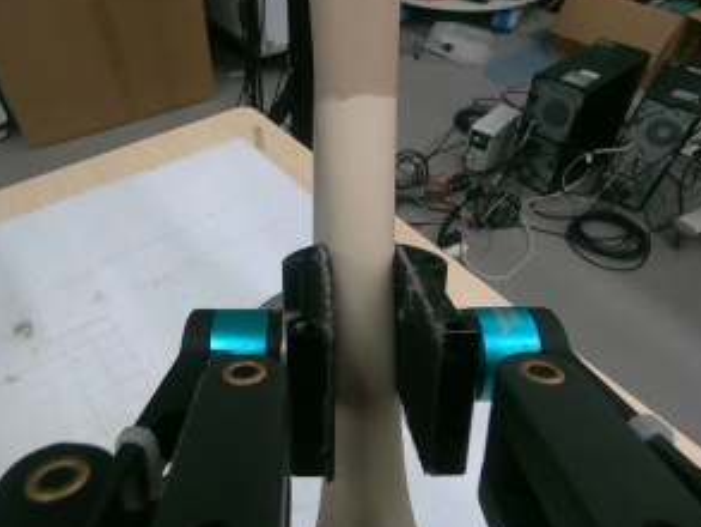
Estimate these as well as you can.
Checking: how far is the point at (663, 365) from my camera right now? [centimeters]
The camera is separated from the point at (663, 365) by 130 centimeters.
Give the depth of the point at (419, 82) relative to the camera. [centimeters]
The picture puts the point at (419, 82) at a depth of 231 centimeters.
Out of the point at (541, 233) and the point at (568, 34), which one is the farther away?
Between the point at (541, 233) and the point at (568, 34), the more distant from the lens is the point at (568, 34).
Find the depth of the point at (611, 10). [centimeters]
In this image, the depth of the point at (611, 10) is roughly 227 centimeters.
Roughly how far is the point at (419, 82) from the point at (3, 257) in the actual scene? [centimeters]
The real-world distance between the point at (419, 82) and the point at (3, 257) is approximately 206 centimeters.
Is it the case that the point at (642, 329) is closer to the camera than the point at (3, 257)?
no
